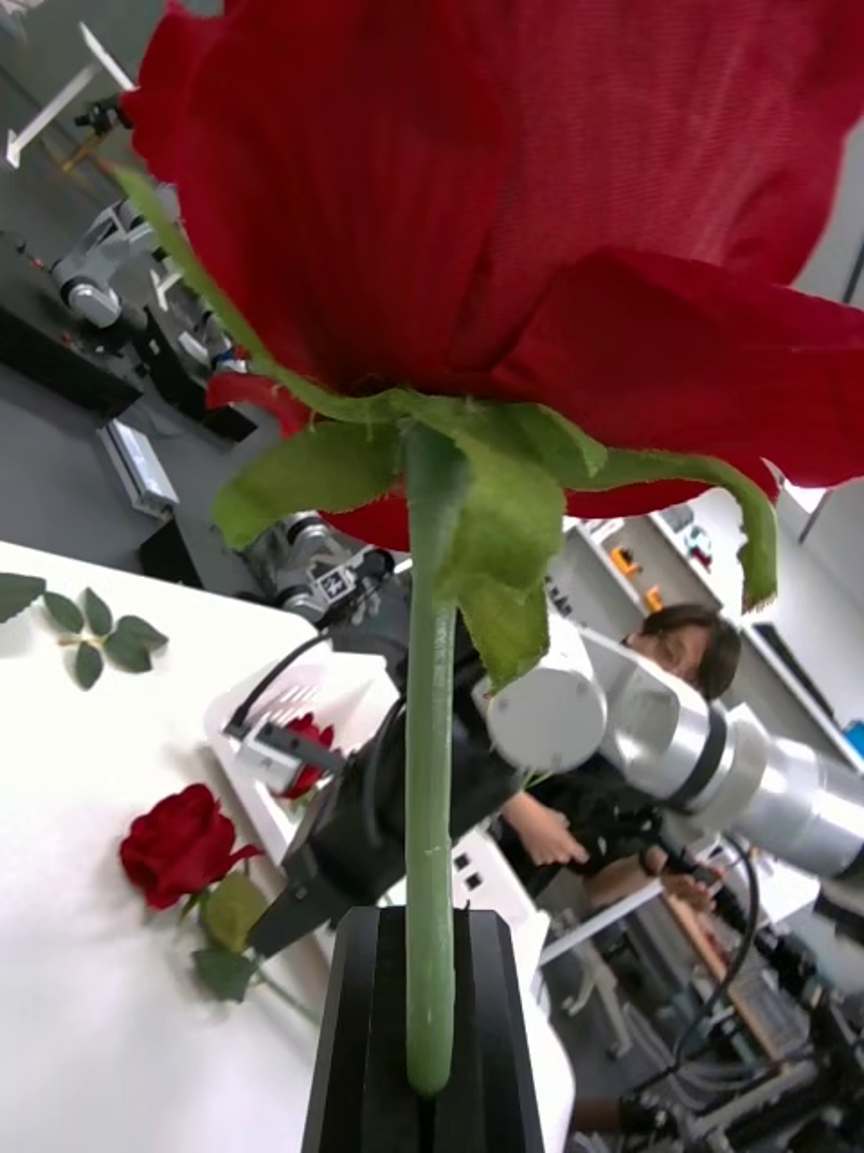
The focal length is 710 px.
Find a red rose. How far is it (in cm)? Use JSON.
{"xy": [184, 842], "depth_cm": 48.4}
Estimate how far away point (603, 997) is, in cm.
329.0
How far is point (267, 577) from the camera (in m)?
2.519
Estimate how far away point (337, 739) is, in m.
0.867
